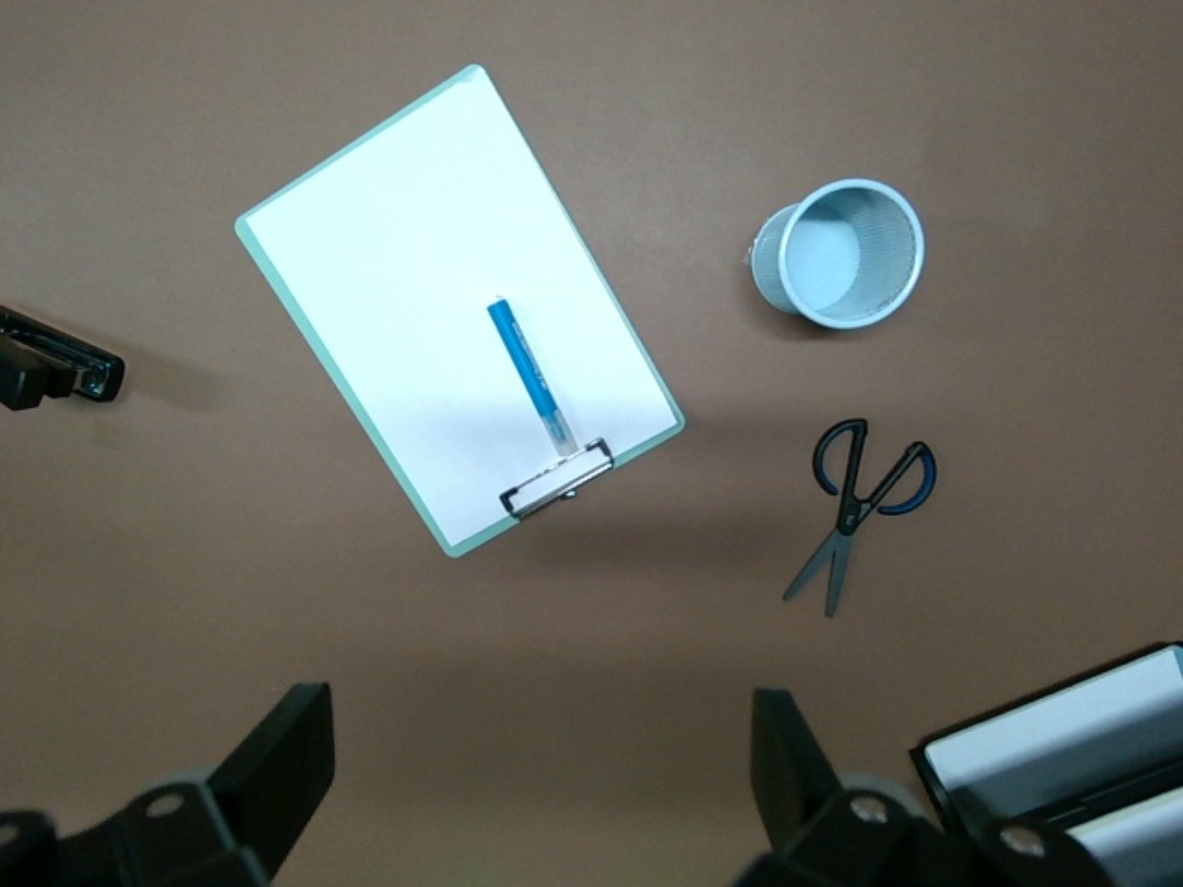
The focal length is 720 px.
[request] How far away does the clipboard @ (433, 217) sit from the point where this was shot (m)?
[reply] 0.535
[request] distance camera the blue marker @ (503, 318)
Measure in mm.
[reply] 533
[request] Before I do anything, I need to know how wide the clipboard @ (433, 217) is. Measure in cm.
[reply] 22.0
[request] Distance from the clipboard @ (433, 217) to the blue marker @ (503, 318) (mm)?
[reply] 94
